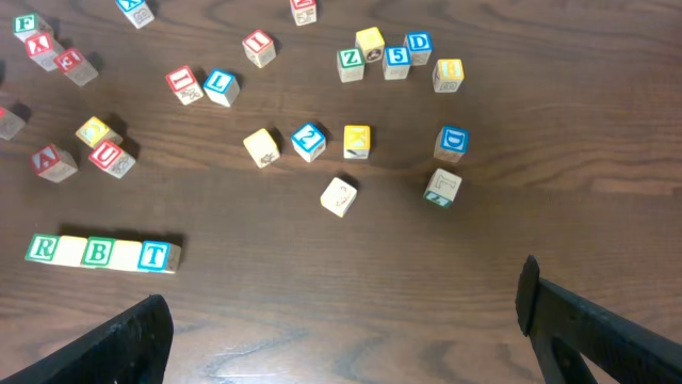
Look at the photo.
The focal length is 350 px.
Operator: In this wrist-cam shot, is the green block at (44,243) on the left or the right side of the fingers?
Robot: Left, judging by the image.
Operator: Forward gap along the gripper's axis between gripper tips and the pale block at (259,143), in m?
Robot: That'd be 0.318 meters.
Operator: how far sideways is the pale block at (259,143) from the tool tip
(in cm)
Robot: From here, 9.3 centimeters to the left.
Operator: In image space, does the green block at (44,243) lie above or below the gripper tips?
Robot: The green block at (44,243) appears above the gripper tips in the picture.
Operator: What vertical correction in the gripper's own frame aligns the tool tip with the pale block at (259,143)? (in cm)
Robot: You'd move 4.7 centimeters down.
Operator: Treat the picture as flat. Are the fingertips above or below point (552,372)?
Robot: The fingertips appear above point (552,372) in the picture.
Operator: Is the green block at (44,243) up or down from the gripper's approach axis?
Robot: Move the gripper down.
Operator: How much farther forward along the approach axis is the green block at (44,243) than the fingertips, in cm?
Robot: 23.7 centimeters from the fingertips.
